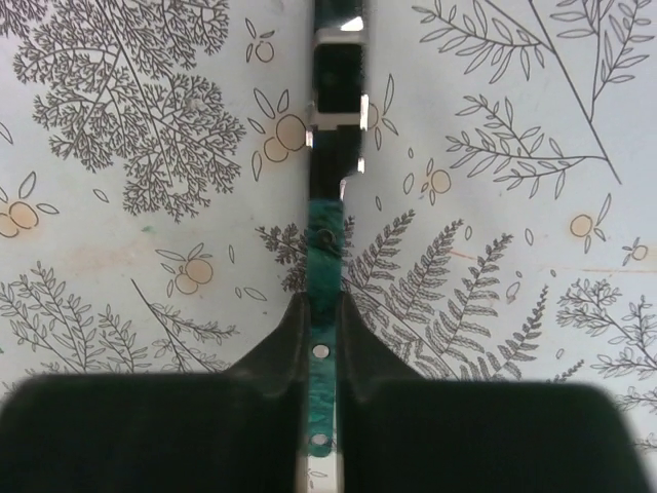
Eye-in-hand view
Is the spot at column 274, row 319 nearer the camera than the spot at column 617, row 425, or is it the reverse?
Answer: the spot at column 617, row 425
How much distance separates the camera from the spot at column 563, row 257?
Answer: 14.9 centimetres
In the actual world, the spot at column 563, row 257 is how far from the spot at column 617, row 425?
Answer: 13.5 centimetres
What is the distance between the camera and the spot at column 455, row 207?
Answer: 14.0 centimetres
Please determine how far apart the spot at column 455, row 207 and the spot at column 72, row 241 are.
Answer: 13.5 centimetres
